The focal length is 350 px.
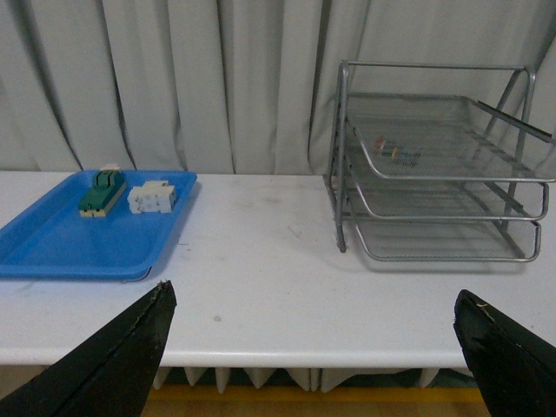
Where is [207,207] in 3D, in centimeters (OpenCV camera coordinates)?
(-13.1, -1.2, 64.8)

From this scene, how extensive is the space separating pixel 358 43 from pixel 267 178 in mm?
315

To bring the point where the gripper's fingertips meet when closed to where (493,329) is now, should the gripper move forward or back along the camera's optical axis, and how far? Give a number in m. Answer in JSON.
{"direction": "back", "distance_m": 0.020}

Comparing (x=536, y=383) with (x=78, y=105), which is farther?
(x=78, y=105)

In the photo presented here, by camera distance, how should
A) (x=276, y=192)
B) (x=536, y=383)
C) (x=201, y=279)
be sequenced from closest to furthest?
(x=536, y=383) < (x=201, y=279) < (x=276, y=192)

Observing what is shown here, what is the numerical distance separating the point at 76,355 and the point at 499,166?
2.019 feet

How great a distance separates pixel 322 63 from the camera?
2.033 feet

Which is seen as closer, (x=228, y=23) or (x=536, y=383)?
(x=536, y=383)

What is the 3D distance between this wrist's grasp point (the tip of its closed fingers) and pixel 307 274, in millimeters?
394

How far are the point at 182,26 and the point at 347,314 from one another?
52.6cm

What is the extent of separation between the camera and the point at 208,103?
656 millimetres

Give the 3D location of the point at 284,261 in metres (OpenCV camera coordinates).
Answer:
(0.010, 0.071, 0.511)

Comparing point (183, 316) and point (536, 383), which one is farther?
point (183, 316)

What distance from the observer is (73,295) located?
45.0cm

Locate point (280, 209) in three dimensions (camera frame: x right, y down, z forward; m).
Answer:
(0.005, -0.007, 0.644)

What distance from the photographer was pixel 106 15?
574mm

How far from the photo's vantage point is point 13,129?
2.261ft

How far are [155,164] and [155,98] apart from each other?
5.58 inches

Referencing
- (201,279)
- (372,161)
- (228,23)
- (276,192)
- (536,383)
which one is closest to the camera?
(536,383)

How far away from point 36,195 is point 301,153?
20.74 inches

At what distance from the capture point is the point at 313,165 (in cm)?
73.0

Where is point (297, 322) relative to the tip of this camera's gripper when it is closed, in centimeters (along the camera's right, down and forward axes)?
(1.5, 11.0, 31.5)

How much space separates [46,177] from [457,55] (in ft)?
2.789

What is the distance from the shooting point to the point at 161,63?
615 millimetres

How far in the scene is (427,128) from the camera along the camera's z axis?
0.676m

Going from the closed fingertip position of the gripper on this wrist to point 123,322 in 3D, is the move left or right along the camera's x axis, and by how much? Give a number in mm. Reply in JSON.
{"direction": "left", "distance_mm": 44}

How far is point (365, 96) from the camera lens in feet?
2.140
